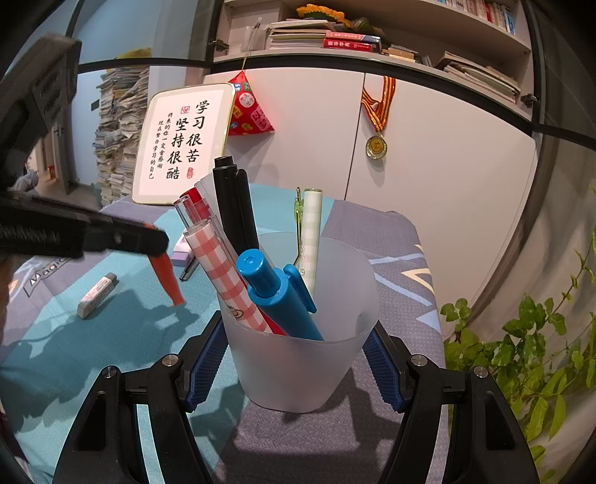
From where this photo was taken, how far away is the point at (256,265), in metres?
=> Somewhere near 0.074 m.
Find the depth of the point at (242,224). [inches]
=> Its depth is about 3.4 in.
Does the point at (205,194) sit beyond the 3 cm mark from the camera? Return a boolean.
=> True
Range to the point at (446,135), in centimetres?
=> Estimated at 42.2 cm.
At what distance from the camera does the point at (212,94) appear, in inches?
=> 12.9 in from the camera.
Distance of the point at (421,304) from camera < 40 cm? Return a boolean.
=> True
